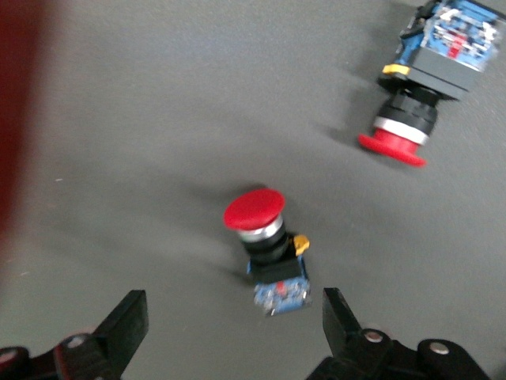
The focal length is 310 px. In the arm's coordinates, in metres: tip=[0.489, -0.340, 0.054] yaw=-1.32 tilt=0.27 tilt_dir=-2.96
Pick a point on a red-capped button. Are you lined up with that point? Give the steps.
Red-capped button: at (255, 209)
Where the gripper would land: (242, 252)
Offset right in the picture ≈ 0.011 m
Offset up in the picture ≈ 0.045 m
Picture right, in the arm's axes = (cos(yaw), sin(yaw)) = (cos(-1.32), sin(-1.32)) = (0.248, -0.969)
Picture up, in the arm's axes = (-sin(yaw), cos(yaw)) = (0.969, 0.248)
Move = offset right × picture right + offset up × picture up = 0.011 × (0.248, -0.969) + 0.045 × (0.969, 0.248) = (0.046, 0.001) m
Goal = tip + move = (0.489, -0.340) + (0.046, 0.001) = (0.535, -0.339) m
Length of the move = √(0.046² + 0.001²) = 0.046 m
Lined up (within 0.02 m)? 0.046 ≥ 0.02, so no
